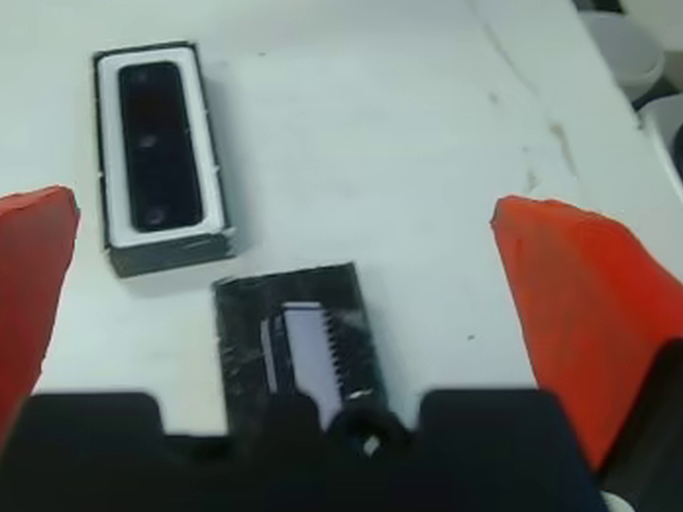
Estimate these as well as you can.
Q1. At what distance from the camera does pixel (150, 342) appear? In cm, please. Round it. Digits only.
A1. 23

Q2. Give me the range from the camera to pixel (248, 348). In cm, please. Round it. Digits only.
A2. 20

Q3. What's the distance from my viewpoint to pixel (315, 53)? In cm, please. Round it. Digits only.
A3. 31

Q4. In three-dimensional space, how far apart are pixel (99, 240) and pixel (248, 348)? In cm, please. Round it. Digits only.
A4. 9

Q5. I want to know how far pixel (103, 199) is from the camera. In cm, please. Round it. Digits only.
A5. 23

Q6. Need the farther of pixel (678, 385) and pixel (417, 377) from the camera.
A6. pixel (417, 377)

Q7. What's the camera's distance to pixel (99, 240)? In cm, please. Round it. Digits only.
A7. 24

